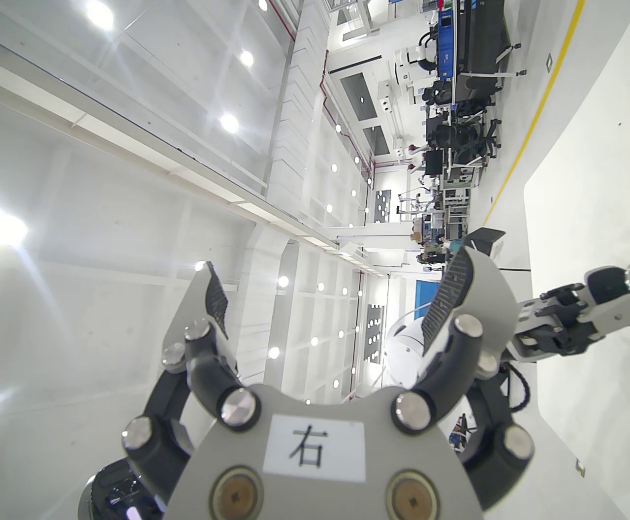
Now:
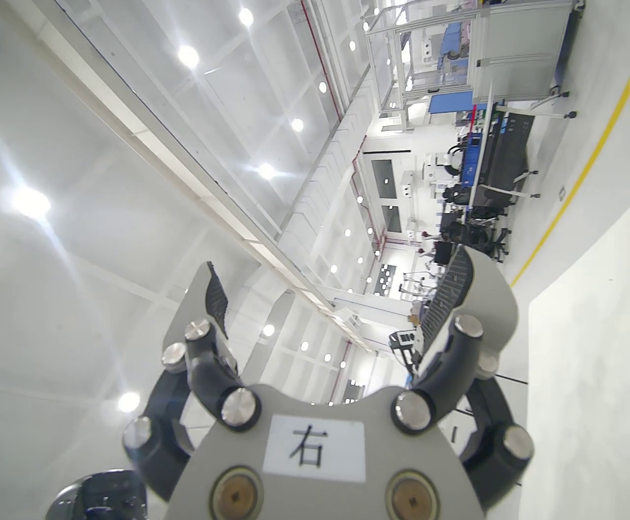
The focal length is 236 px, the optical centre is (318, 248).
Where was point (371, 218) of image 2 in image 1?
[355, 145]
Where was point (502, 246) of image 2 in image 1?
[493, 140]
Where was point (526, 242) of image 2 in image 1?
[517, 128]
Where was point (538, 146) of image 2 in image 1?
[516, 13]
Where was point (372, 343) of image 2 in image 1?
[382, 268]
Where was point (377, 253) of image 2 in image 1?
[369, 181]
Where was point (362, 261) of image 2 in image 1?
[356, 193]
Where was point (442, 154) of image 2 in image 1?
[413, 48]
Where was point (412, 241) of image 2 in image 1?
[402, 160]
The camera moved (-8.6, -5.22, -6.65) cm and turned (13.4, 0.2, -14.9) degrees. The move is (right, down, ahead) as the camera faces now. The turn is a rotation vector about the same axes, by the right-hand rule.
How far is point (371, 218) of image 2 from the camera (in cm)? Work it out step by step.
Same point in image 1: (355, 145)
Lens distortion: small
Corrected for the turn = (355, 145) rotated by (-13.4, -0.2, 14.9) degrees = (369, 217)
Shift in x = 369 - 371 = -2 px, too small to triangulate
Depth ≈ 756.5 cm
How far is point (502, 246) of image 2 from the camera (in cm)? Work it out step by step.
Same point in image 1: (493, 140)
Lens distortion: small
Corrected for the turn = (493, 140) rotated by (-13.4, -0.2, 14.9) degrees = (496, 245)
Shift in x = 496 - 502 = -6 px, too small to triangulate
Depth ≈ 395.0 cm
